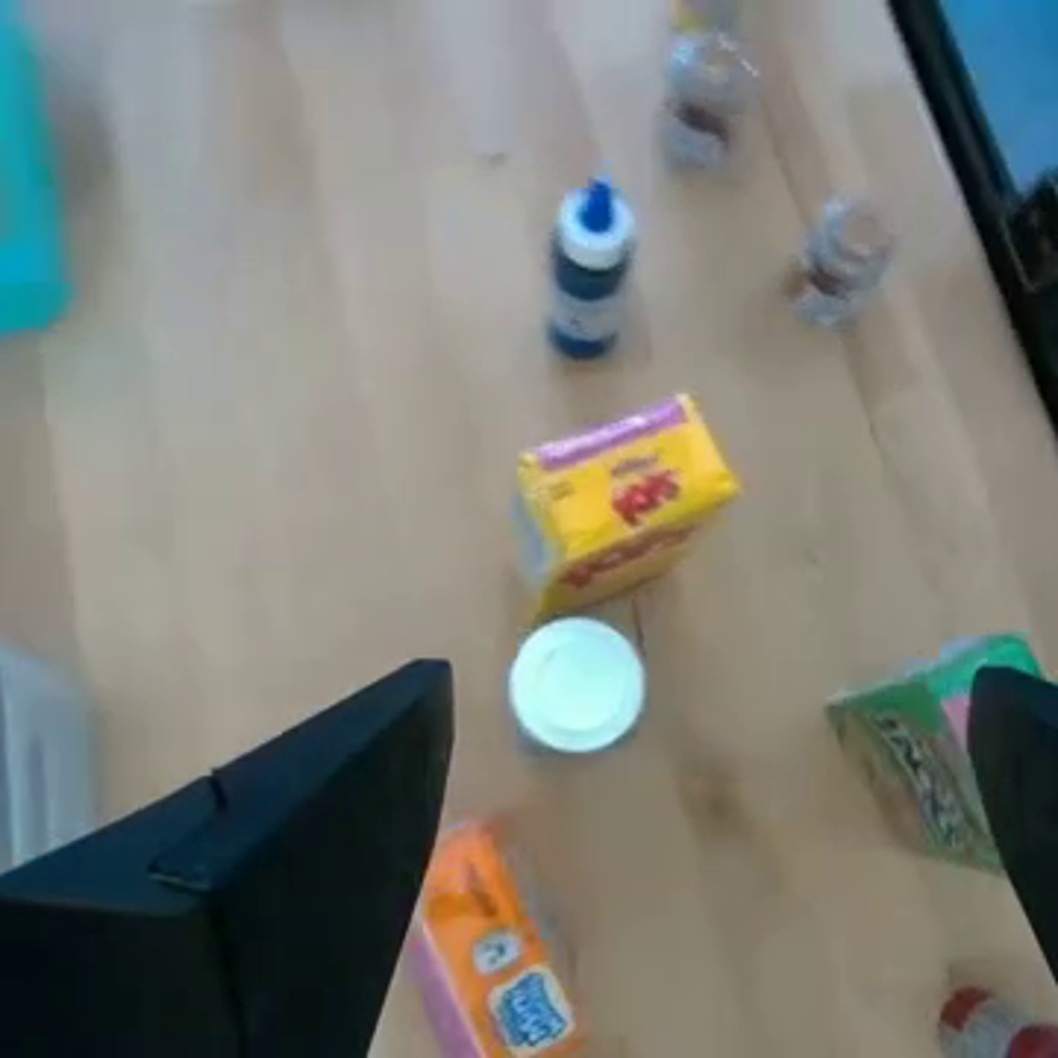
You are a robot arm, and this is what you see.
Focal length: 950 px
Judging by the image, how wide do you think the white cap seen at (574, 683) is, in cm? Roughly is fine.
Approx. 5 centimeters.

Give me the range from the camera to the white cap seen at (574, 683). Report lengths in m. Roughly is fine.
Approx. 0.32 meters.

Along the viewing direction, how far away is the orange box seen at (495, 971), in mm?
Approx. 277 millimeters.

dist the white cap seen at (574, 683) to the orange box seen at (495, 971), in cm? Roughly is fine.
Approx. 9 centimeters.

